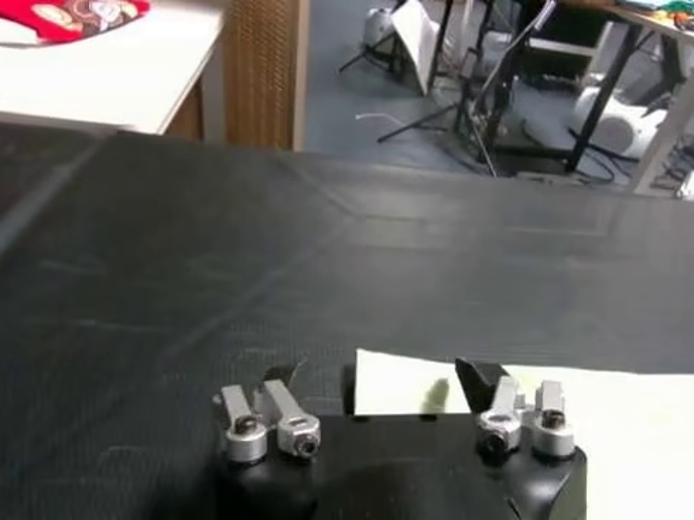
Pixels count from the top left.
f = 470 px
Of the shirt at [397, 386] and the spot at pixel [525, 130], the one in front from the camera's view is the shirt at [397, 386].
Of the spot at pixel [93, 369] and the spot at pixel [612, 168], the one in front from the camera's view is the spot at pixel [93, 369].
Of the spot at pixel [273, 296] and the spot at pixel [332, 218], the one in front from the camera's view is the spot at pixel [273, 296].
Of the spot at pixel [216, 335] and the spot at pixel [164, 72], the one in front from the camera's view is the spot at pixel [216, 335].
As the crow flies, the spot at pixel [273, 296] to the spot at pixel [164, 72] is 0.379 m.
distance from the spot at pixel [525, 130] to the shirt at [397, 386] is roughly 2.808 m
